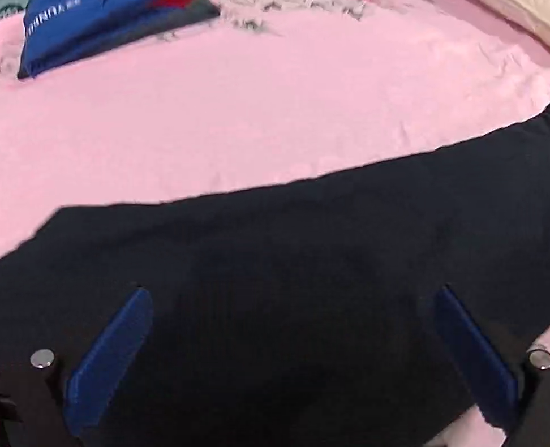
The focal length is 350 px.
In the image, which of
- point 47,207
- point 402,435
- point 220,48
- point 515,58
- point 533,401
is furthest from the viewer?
point 515,58

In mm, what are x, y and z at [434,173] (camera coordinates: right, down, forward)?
(103, -31, 208)

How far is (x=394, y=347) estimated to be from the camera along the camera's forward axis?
0.14m

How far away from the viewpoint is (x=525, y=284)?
0.16 m

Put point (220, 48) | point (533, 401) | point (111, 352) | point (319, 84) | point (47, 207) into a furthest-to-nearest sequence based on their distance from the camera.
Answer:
point (220, 48)
point (319, 84)
point (47, 207)
point (111, 352)
point (533, 401)

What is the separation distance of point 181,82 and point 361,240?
0.22m

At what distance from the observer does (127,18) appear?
324 millimetres

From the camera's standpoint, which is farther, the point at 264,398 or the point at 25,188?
the point at 25,188

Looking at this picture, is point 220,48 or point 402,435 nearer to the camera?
point 402,435

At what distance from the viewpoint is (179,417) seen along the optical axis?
12.5cm

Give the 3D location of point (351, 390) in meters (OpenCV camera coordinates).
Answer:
(0.031, 0.071, 0.132)

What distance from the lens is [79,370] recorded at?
0.222 ft

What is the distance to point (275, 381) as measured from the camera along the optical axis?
0.14 metres

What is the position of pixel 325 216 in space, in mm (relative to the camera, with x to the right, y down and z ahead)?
(28, -4, 193)

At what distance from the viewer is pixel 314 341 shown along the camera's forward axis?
14.6 centimetres

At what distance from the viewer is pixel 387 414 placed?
0.12m

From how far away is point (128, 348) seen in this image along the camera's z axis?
94mm

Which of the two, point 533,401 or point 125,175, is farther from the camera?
point 125,175

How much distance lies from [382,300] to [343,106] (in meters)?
0.18

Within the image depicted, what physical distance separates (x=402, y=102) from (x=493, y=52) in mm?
285

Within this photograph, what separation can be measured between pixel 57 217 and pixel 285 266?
0.14 m

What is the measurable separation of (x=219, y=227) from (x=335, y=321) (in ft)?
0.26

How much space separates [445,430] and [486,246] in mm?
104
